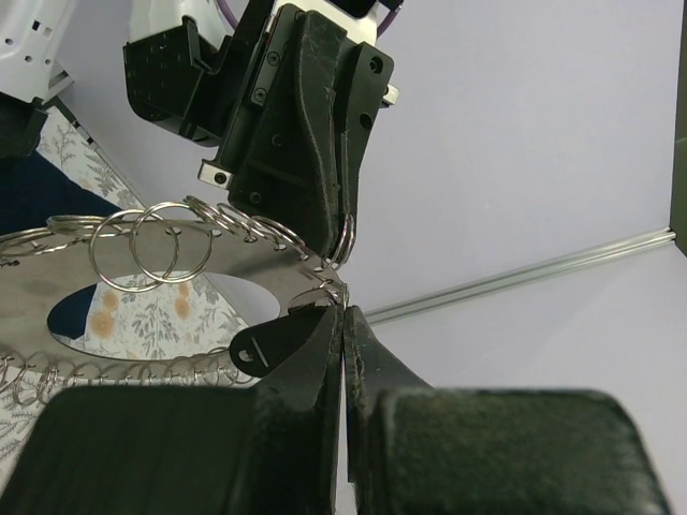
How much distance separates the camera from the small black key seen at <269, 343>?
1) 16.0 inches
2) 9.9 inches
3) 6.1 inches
3)

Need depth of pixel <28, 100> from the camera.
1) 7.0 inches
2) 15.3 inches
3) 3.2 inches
2)

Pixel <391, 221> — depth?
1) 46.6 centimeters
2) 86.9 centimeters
2)

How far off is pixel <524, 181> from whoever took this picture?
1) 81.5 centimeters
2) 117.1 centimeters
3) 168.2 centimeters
1)

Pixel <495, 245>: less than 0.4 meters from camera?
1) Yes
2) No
2)

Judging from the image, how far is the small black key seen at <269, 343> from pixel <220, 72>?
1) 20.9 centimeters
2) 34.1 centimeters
1)

